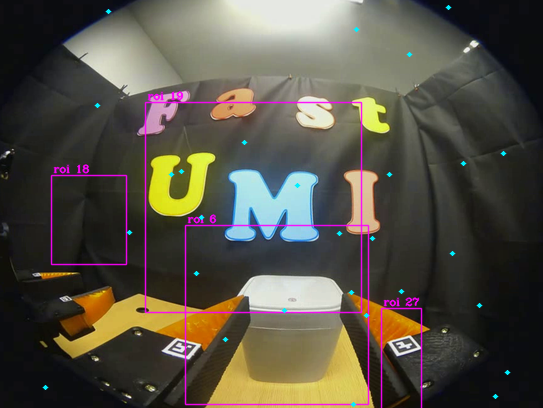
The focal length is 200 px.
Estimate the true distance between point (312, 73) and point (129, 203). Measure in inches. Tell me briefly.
The distance is about 48.1 in.
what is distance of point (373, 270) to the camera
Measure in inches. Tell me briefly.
Roughly 28.1 in.
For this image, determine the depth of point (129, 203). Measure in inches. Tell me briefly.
Around 28.1 in.
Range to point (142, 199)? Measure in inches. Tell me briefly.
28.5 in, roughly.
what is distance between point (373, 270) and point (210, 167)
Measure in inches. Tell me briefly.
Around 33.1 in.
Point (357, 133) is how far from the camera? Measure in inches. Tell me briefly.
Around 32.1 in.
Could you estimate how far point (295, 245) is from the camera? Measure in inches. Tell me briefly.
Depth: 28.8 in.
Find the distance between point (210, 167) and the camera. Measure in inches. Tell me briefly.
The depth is 30.7 in.
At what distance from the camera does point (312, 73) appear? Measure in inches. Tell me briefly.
Roughly 35.4 in from the viewpoint.
